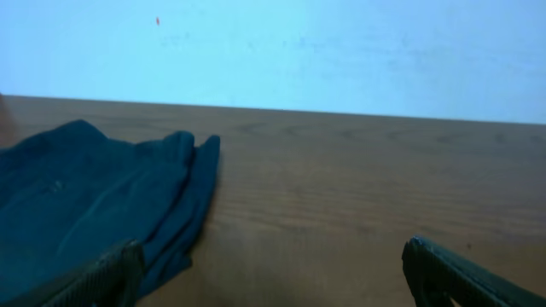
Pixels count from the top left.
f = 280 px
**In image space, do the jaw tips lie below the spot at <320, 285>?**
No

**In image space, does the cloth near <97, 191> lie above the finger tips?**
Yes

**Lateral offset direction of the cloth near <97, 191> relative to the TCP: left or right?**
Left

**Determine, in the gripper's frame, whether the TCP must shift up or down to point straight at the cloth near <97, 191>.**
Down

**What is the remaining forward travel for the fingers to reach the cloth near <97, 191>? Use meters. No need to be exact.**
Around 0.19 meters

